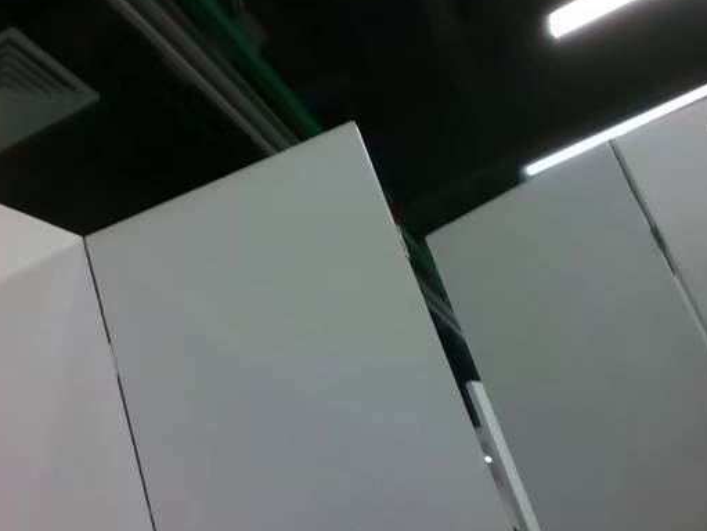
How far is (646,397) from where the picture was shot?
4.818ft

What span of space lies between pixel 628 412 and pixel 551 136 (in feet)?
13.244

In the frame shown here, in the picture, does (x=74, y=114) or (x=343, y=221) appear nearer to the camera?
(x=343, y=221)

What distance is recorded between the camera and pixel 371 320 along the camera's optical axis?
1013 mm

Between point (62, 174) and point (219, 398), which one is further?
point (62, 174)

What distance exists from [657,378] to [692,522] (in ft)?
0.792

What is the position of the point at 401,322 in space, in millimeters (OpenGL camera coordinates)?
(58, -69, -1005)

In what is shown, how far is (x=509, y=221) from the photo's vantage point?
63.57 inches

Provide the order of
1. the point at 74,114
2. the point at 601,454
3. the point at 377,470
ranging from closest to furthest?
the point at 377,470
the point at 601,454
the point at 74,114

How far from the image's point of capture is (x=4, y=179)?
377.5 cm

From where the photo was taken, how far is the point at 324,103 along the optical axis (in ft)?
15.023

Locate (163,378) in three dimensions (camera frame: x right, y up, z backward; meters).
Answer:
(-0.238, -0.142, -1.050)

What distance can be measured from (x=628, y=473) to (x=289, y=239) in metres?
0.779

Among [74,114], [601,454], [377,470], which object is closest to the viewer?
[377,470]

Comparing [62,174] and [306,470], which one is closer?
[306,470]

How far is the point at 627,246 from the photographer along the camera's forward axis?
151.6 cm

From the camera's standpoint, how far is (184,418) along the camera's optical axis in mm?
1028

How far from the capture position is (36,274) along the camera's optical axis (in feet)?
3.325

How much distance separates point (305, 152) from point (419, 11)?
3344 mm

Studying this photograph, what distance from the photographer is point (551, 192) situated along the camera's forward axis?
5.201 feet

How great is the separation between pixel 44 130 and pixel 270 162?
9.500ft

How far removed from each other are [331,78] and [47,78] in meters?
1.523

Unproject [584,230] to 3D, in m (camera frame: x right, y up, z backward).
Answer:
(0.418, 0.063, -1.548)
